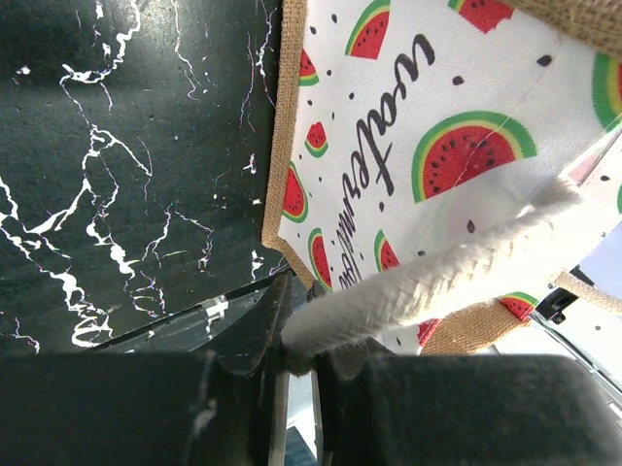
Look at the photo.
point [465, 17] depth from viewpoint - 12.2 cm
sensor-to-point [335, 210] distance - 21.7 cm
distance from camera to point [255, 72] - 20.2 cm
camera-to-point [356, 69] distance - 17.1 cm
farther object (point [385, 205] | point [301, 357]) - point [385, 205]
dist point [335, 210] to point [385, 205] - 4.5 cm
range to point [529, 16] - 10.8 cm
